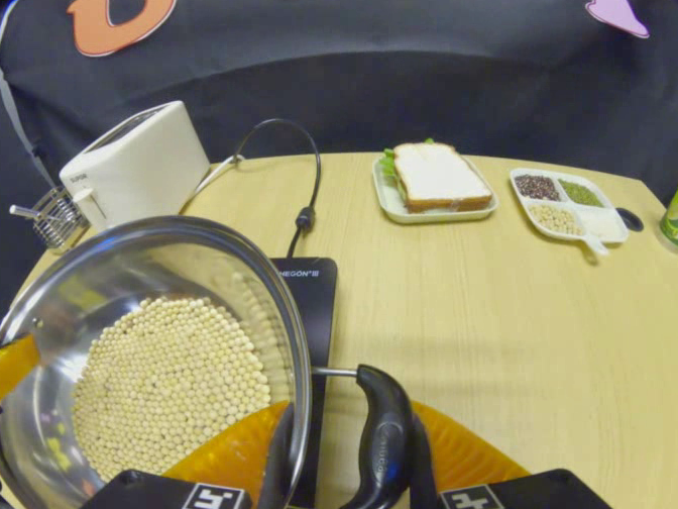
Compute the depth of the pot at pixel (148, 367) in camera coordinates. I'd say 20.4 centimetres.
Which one is farther, camera-wise: point (490, 381) or point (590, 172)? It's point (590, 172).
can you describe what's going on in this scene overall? a gripper with orange fingers is by the handle of a shiny metal pot holding lots of small round beige beans, over a light wood table. behind it there's a white toaster, a sandwich on a pale tray and a divided dish with different beans or grains. a dark cloth hangs across the back with bits of colorful cutouts on it.
From the camera, how far is the black induction cooktop at pixel (310, 291)? 25.2 centimetres.
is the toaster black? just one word no
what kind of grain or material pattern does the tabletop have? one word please wood
Estimate the extra distance from the camera to the table at pixel (551, 336) compared with point (190, 265). 3.3 centimetres.
